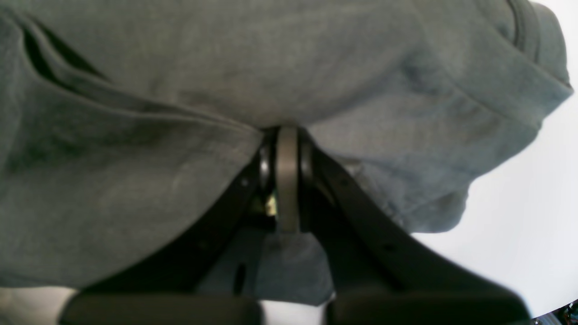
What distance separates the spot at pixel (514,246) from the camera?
0.246 metres
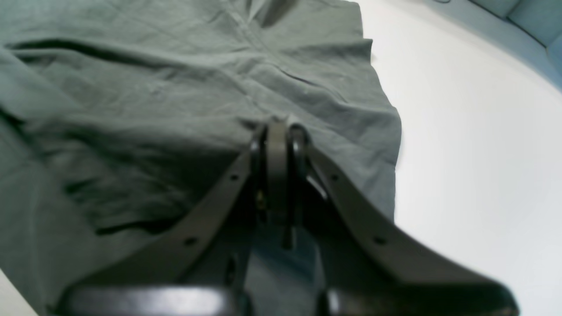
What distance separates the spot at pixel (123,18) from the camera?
0.250 metres
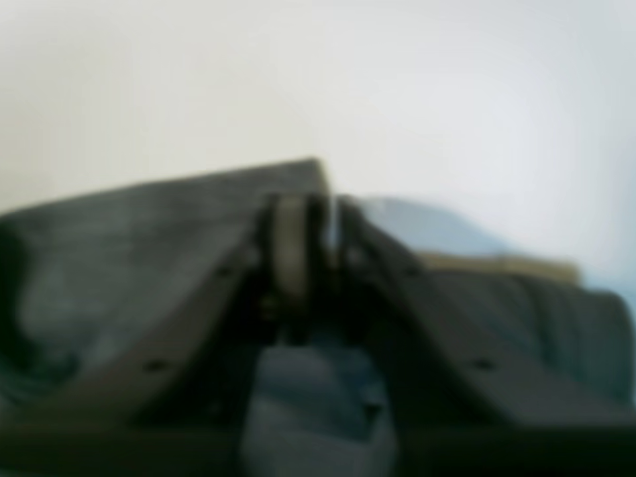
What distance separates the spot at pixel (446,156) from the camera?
0.131 metres
